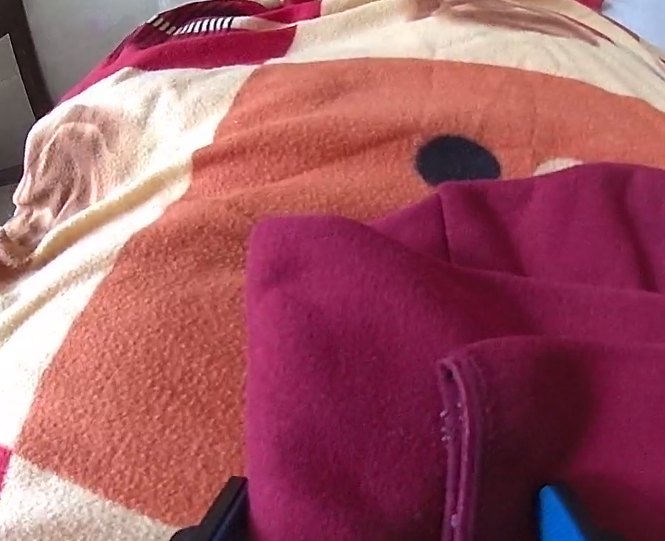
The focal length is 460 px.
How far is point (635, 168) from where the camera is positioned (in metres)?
0.16

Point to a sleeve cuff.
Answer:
(458, 482)

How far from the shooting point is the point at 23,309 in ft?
0.52

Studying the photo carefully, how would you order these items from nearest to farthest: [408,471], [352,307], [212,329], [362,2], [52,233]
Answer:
[408,471], [352,307], [212,329], [52,233], [362,2]

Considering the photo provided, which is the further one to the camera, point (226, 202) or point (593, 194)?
point (226, 202)

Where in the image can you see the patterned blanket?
[237, 276]

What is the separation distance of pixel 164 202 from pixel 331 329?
0.381 feet

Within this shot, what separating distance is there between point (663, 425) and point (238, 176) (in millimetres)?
184

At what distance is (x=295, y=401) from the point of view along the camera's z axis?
105 millimetres

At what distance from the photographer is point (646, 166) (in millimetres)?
169

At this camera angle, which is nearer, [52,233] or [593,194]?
[593,194]

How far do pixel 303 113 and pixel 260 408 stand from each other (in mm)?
142

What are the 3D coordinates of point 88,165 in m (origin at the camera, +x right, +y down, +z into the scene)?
(-0.143, -0.067, 0.235)

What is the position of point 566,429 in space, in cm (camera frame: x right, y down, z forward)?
(6.0, 3.9, 9.9)

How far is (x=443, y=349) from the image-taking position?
0.11 metres

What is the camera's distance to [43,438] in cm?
12.0

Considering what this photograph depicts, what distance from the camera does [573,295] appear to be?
133 millimetres

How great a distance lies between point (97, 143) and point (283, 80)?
113mm

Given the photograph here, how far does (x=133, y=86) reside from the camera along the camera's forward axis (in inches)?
9.60
